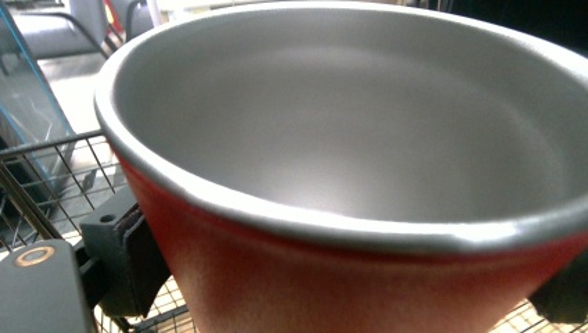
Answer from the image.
Please estimate how far pixel (82,106) lies from pixel (27,75).
A) 0.78 metres
B) 1.41 metres
C) 2.52 metres
D) 4.53 metres
=> A
Please estimate how far pixel (100,61) lies from pixel (93,56).
A) 0.06 metres
B) 0.10 metres
=> B
Please estimate how far pixel (512,14) lies from pixel (50,32).
A) 5.35 metres
B) 2.82 metres
=> B
Need to know the nearer one: pixel (512,14) or pixel (50,32).
A) pixel (50,32)
B) pixel (512,14)
=> B
How much further from the camera does pixel (100,61) appear to be than pixel (82,106)?
A) 0.66 metres
B) 2.02 metres
C) 1.16 metres
D) 0.38 metres
=> A
how far behind pixel (27,75), depth-wise, is pixel (135,32)?
A) 1.63 metres
B) 2.85 metres
C) 4.96 metres
=> A
camera to pixel (93,56) distance pls
A) 4.57 metres
B) 2.67 metres
=> B
